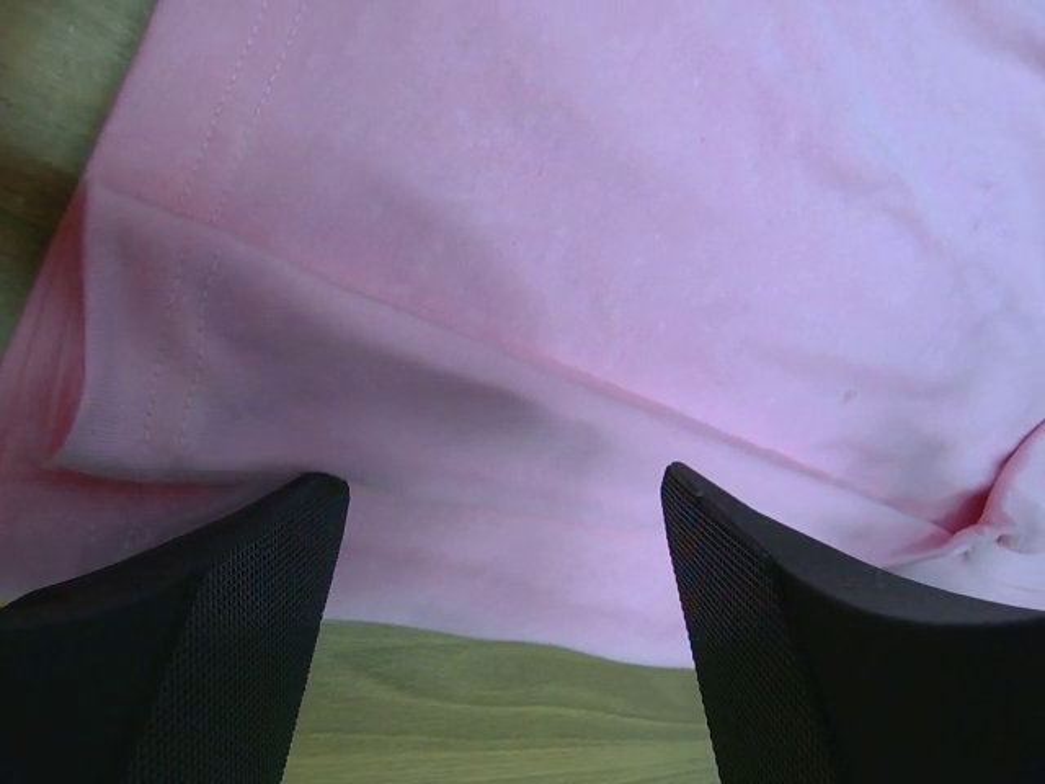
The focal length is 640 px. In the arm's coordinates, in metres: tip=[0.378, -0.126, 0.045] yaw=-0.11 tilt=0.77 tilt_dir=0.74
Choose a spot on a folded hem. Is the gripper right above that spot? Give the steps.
Folded hem: pixel (490, 376)
Spot straight below the gripper: (447, 442)
Offset right in the picture ≈ 0.013 m
Offset up in the picture ≈ 0.016 m
Picture right, in the arm's axes = (cos(yaw), sin(yaw)) = (cos(-0.11), sin(-0.11)) = (0.994, -0.110)
Picture up, in the arm's axes = (-sin(yaw), cos(yaw)) = (0.110, 0.994)
Move = offset right × picture right + offset up × picture up = 0.013 × (0.994, -0.110) + 0.016 × (0.110, 0.994) = (0.015, 0.014) m
Goal = tip + move = (0.378, -0.126) + (0.015, 0.014) = (0.393, -0.112) m
Distance to move = √(0.015² + 0.014²) = 0.021 m
Lined up (within 0.02 m)? 0.021 ≥ 0.02, so no
